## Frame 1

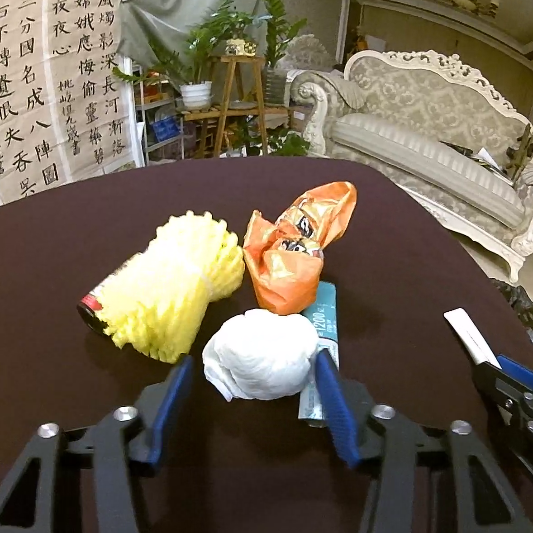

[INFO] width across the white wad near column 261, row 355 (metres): 0.049
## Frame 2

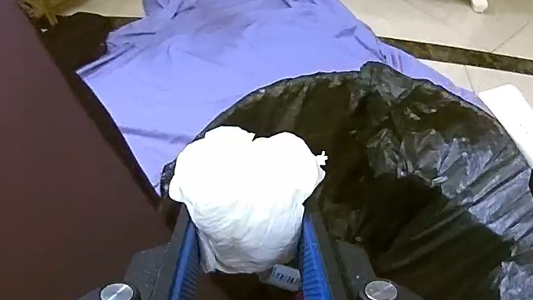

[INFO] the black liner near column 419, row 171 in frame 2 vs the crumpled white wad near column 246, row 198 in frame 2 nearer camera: crumpled white wad
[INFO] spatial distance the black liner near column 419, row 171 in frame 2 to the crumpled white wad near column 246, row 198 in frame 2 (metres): 0.244
